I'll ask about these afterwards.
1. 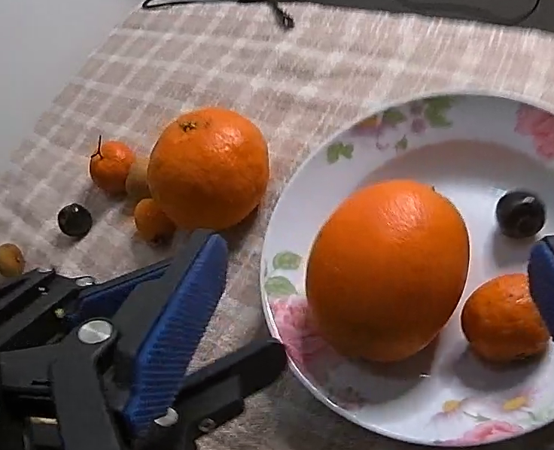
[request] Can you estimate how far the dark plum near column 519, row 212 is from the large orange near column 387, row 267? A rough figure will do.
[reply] about 8 cm
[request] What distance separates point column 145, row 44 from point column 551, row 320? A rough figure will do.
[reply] about 44 cm
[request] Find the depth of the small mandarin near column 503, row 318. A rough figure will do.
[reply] about 16 cm
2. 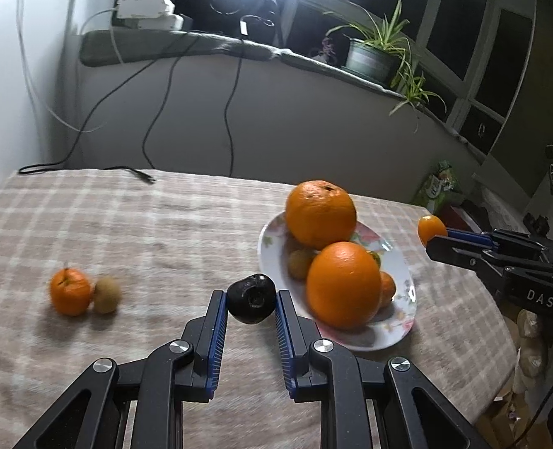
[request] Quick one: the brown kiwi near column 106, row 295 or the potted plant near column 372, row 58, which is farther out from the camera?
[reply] the potted plant
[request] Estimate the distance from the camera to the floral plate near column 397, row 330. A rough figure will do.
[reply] about 20 cm
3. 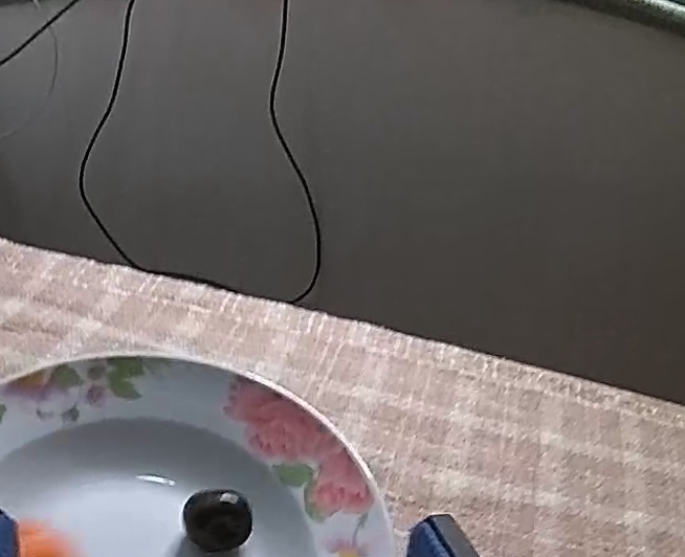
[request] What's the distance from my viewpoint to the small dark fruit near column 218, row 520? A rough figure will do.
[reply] about 21 cm
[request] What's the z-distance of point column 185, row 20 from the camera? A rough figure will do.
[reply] about 54 cm
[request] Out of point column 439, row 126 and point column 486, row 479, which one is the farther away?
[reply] point column 439, row 126
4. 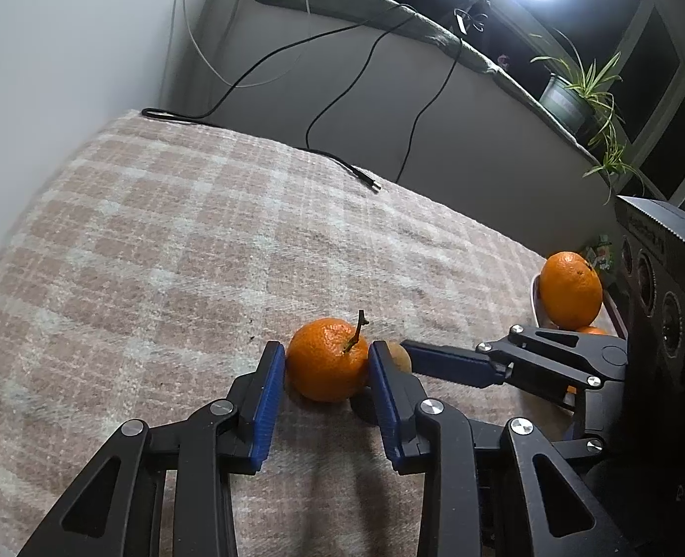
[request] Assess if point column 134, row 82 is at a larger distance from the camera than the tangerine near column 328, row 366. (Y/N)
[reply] Y
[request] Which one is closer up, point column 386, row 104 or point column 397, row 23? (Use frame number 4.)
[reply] point column 397, row 23
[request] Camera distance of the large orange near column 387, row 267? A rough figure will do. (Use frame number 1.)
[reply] about 16 cm
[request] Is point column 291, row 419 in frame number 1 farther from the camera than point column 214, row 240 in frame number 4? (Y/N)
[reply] Y
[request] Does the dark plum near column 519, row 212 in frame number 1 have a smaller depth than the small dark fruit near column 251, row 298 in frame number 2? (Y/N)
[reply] N
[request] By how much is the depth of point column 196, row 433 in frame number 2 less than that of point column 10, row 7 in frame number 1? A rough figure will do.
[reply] 28 cm
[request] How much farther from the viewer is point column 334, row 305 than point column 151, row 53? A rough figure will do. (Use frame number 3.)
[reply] about 11 cm
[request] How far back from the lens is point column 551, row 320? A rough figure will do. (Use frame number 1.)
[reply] about 10 cm
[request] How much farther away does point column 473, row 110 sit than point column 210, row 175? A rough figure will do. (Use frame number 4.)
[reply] about 28 cm
